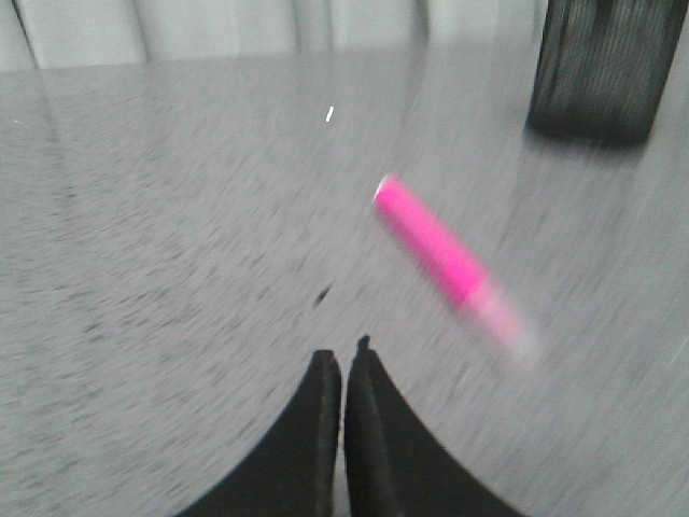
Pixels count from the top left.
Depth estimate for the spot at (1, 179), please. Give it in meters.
Maybe 0.328 meters.
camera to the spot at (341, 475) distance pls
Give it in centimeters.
It's 16.4 centimeters away.
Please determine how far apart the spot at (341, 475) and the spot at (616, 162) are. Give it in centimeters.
Somewhere around 26.9 centimeters.
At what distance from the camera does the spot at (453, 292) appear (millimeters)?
Close to 226 millimeters.
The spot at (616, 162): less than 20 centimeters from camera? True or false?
false
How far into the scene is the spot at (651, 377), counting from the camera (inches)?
It's 7.6 inches away.
